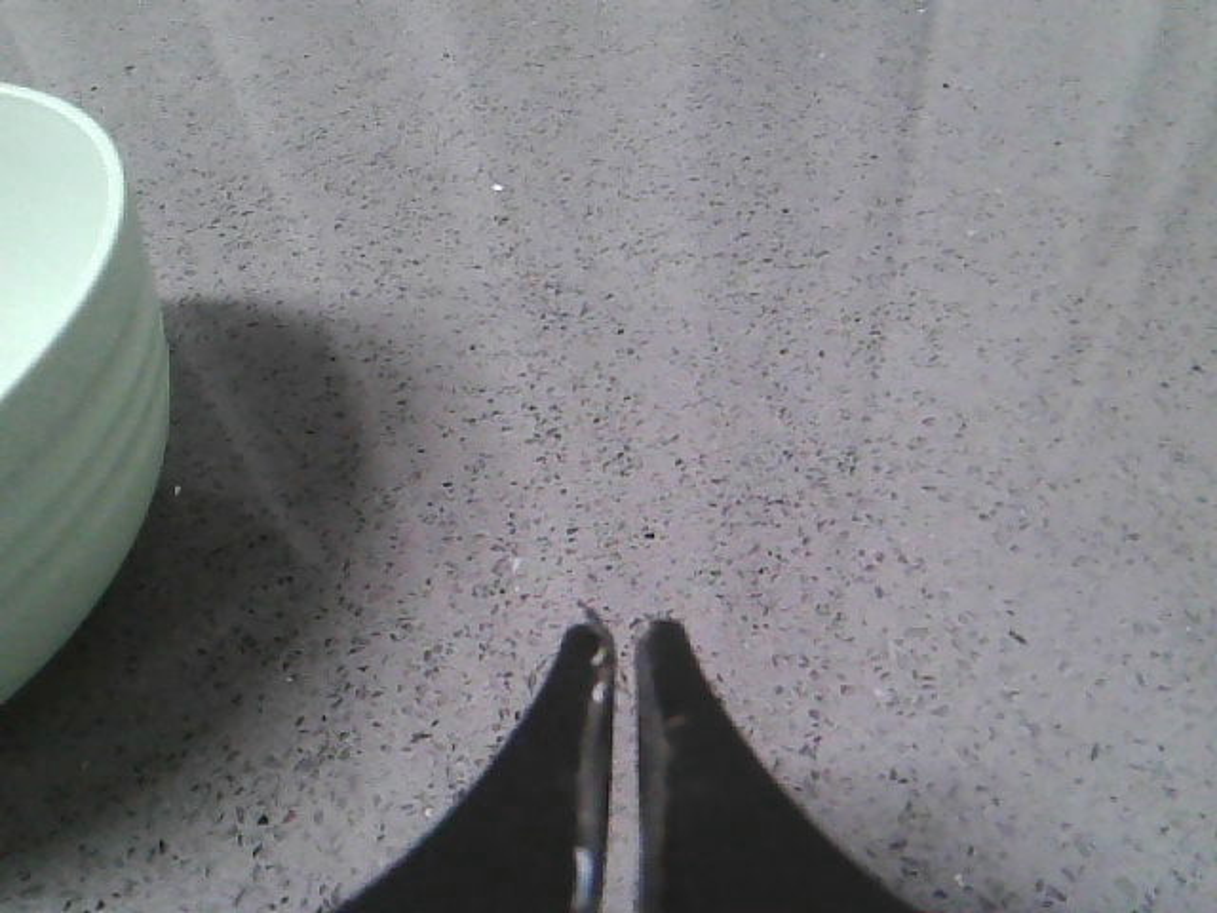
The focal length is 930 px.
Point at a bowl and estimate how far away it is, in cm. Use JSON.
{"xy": [82, 337], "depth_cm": 16.8}
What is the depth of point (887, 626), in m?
0.219
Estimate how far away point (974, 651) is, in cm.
21.2
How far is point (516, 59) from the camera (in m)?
0.447
